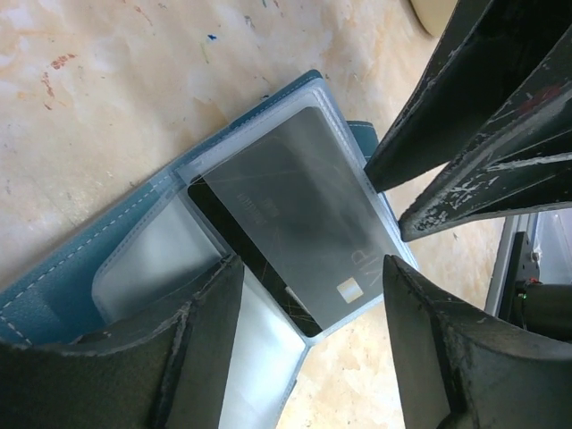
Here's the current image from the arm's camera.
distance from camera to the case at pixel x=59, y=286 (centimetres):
11
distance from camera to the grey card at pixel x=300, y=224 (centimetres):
15
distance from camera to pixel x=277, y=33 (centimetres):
19
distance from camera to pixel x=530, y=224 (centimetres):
48
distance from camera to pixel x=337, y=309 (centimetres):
17
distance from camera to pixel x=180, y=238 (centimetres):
14
